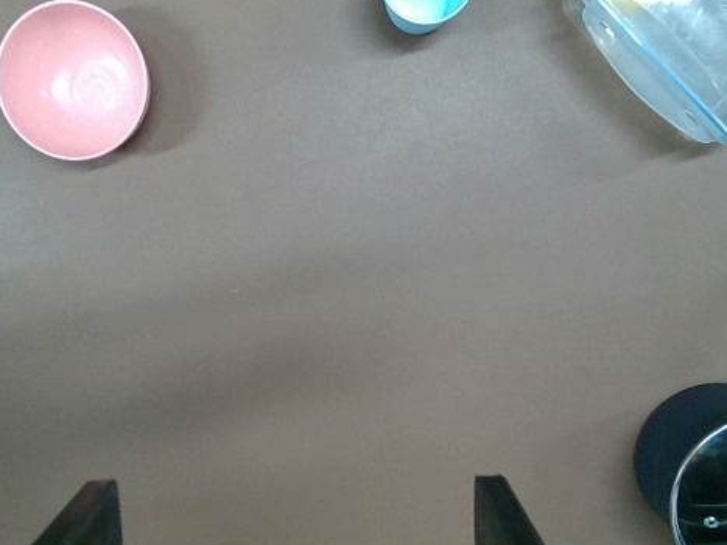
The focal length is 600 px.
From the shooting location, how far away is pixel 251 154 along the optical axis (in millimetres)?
571

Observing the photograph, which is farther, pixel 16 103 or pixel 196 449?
pixel 196 449

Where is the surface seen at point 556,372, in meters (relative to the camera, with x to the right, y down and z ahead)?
(0.191, 0.100, 0.605)

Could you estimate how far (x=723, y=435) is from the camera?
54.0 centimetres

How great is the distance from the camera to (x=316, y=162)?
572 millimetres

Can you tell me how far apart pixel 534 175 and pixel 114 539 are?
507mm

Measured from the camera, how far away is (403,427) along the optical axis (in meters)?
0.615

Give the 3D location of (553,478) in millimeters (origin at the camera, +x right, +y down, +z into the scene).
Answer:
(194, 211, 624)

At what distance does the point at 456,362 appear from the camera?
604 millimetres

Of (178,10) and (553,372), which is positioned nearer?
(178,10)

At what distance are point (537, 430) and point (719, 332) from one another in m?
0.201

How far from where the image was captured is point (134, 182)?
0.575m

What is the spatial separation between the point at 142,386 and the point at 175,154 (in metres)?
0.238

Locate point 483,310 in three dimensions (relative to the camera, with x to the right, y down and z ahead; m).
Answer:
(0.117, 0.037, 0.595)

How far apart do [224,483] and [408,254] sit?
1.005 feet

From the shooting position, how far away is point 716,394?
1.910 feet

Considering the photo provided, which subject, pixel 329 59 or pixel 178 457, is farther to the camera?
pixel 178 457

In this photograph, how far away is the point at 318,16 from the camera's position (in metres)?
0.550

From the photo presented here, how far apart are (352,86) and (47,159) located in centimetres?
30.5

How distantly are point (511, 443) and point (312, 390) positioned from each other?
20.9 cm

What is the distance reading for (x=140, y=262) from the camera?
58.8 cm
